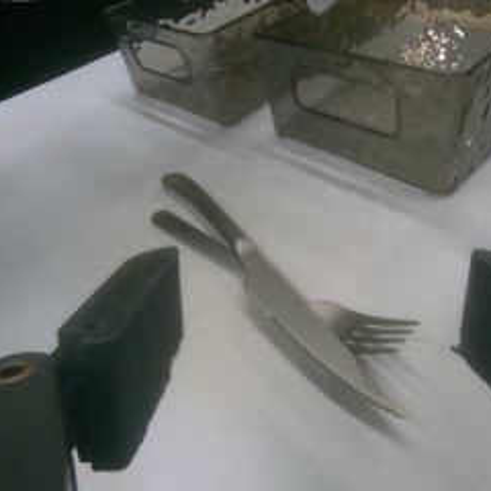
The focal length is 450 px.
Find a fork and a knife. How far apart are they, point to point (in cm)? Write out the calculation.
Fork: pixel (365, 332), depth ≈ 20.8 cm
Knife: pixel (275, 295), depth ≈ 22.6 cm
Gap in the image plane ≈ 4.5 cm
Depth gap = 22.6 - 20.8 = 1.8 cm
Distance = sqrt(gap in the image plane^2 + depth gap^2) = sqrt(4.5^2 + 1.8^2) = 4.8 cm
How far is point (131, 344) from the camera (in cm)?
6.9
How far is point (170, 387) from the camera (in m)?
0.204
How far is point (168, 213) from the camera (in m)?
0.295
